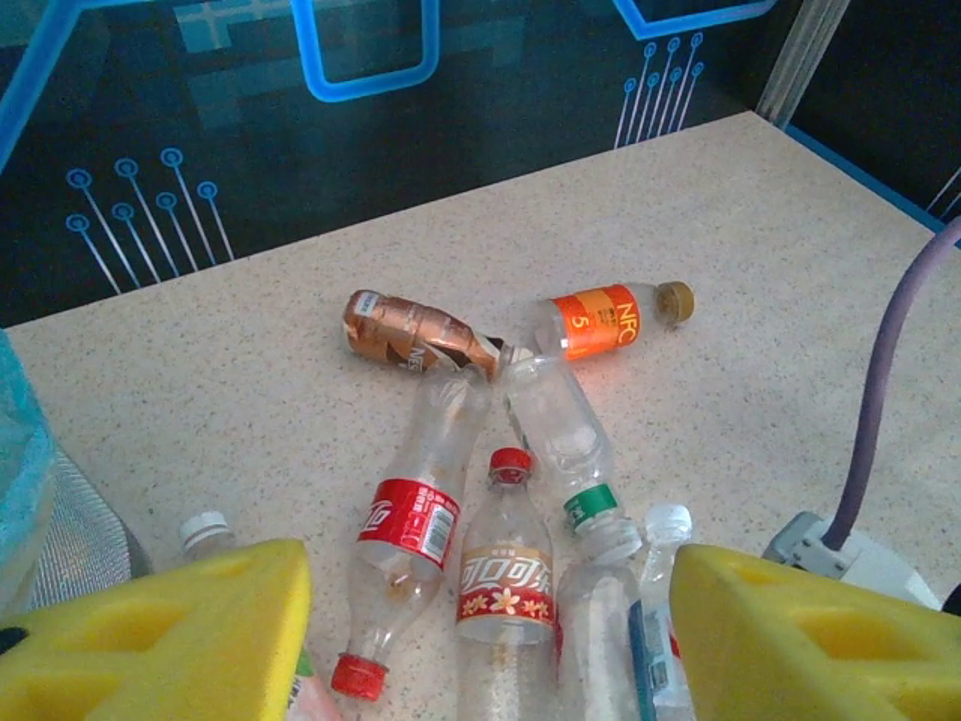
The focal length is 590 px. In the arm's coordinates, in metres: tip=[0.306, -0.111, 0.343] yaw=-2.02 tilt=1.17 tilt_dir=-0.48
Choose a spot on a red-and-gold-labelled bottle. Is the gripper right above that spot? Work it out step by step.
Red-and-gold-labelled bottle: at (508, 579)
Going straight down, the gripper lands: below the picture
Offset right in the picture: about 0.031 m
Offset up in the picture: about 0.095 m
Picture right, in the arm's axes = (cos(yaw), sin(yaw)) = (cos(-2.02), sin(-2.02)) = (-0.434, -0.901)
Picture up, in the arm's axes = (-sin(yaw), cos(yaw)) = (0.901, -0.434)
Move = offset right * picture right + offset up * picture up = 0.031 * (-0.434, -0.901) + 0.095 * (0.901, -0.434) = (0.072, -0.069) m
New position = tip + move = (0.306, -0.111) + (0.072, -0.069) = (0.378, -0.180) m
Length of the move = sqrt(0.072^2 + (-0.069)^2) = 0.100 m
Lined up (within 0.02 m)? 0.100 >= 0.02, so no
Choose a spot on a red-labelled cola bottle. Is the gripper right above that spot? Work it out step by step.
Red-labelled cola bottle: at (409, 526)
Going straight down, the gripper lands: below the picture
Offset right in the picture: about -0.034 m
Offset up in the picture: about 0.125 m
Picture right, in the arm's axes = (cos(yaw), sin(yaw)) = (cos(-2.02), sin(-2.02)) = (-0.434, -0.901)
Picture up, in the arm's axes = (-sin(yaw), cos(yaw)) = (0.901, -0.434)
Move = offset right * picture right + offset up * picture up = -0.034 * (-0.434, -0.901) + 0.125 * (0.901, -0.434) = (0.127, -0.024) m
New position = tip + move = (0.306, -0.111) + (0.127, -0.024) = (0.433, -0.135) m
Length of the move = sqrt(0.127^2 + (-0.024)^2) = 0.129 m
Lined up (within 0.02 m)? 0.129 >= 0.02, so no
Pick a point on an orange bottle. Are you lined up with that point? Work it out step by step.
Orange bottle: at (608, 323)
Going straight down, the gripper lands: below the picture
Offset right in the picture: about 0.121 m
Offset up in the picture: about 0.320 m
Picture right, in the arm's axes = (cos(yaw), sin(yaw)) = (cos(-2.02), sin(-2.02)) = (-0.434, -0.901)
Picture up, in the arm's axes = (-sin(yaw), cos(yaw)) = (0.901, -0.434)
Move = offset right * picture right + offset up * picture up = 0.121 * (-0.434, -0.901) + 0.320 * (0.901, -0.434) = (0.236, -0.248) m
New position = tip + move = (0.306, -0.111) + (0.236, -0.248) = (0.542, -0.359) m
Length of the move = sqrt(0.236^2 + (-0.248)^2) = 0.342 m
Lined up (within 0.02 m)? 0.342 >= 0.02, so no
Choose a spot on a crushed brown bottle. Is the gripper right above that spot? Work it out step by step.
Crushed brown bottle: at (413, 331)
Going straight down, the gripper lands: below the picture
Offset right in the picture: about -0.046 m
Offset up in the picture: about 0.299 m
Picture right, in the arm's axes = (cos(yaw), sin(yaw)) = (cos(-2.02), sin(-2.02)) = (-0.434, -0.901)
Picture up, in the arm's axes = (-sin(yaw), cos(yaw)) = (0.901, -0.434)
Move = offset right * picture right + offset up * picture up = -0.046 * (-0.434, -0.901) + 0.299 * (0.901, -0.434) = (0.289, -0.088) m
New position = tip + move = (0.306, -0.111) + (0.289, -0.088) = (0.595, -0.199) m
Length of the move = sqrt(0.289^2 + (-0.088)^2) = 0.302 m
Lined up (within 0.02 m)? 0.302 >= 0.02, so no
